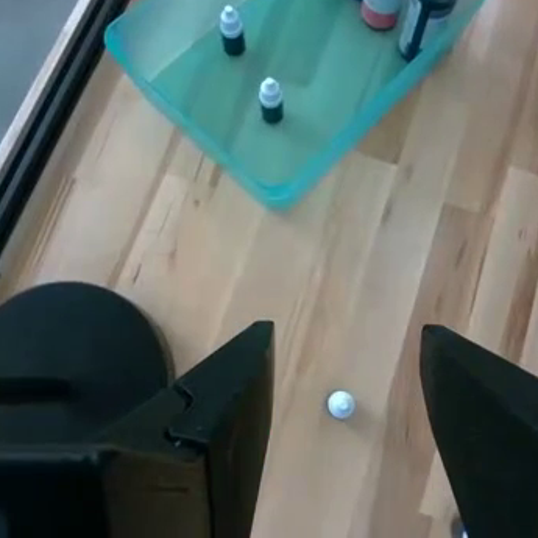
Query: Does the bottle @ (429, 17) lie closer than 0.2 m to the tips of the claw? Answer yes or no.
Result: No
